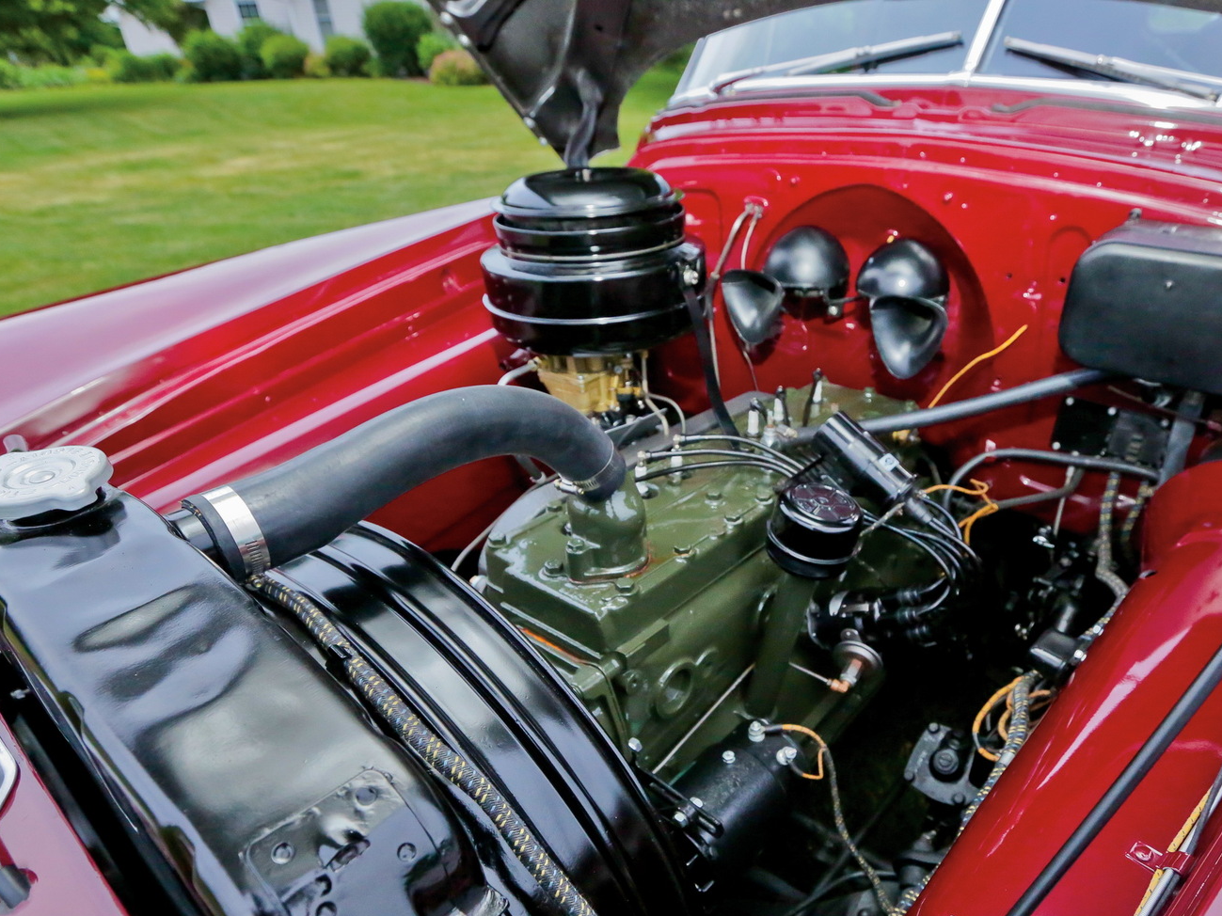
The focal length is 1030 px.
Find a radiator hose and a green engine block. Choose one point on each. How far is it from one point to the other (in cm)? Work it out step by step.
Radiator hose: at (390, 471), depth ≈ 66.4 cm
Green engine block: at (676, 607), depth ≈ 93.2 cm
Gap across the image ≈ 20.1 cm
Depth gap = 93.2 − 66.4 = 26.8 cm
Distance = √(gap across the image² + depth gap²) = √(20.1² + 26.8²) = 33.5 cm
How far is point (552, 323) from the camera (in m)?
1.046
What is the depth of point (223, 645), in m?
0.528
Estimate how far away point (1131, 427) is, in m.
1.125
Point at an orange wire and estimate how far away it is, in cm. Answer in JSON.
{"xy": [976, 361], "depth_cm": 118.9}
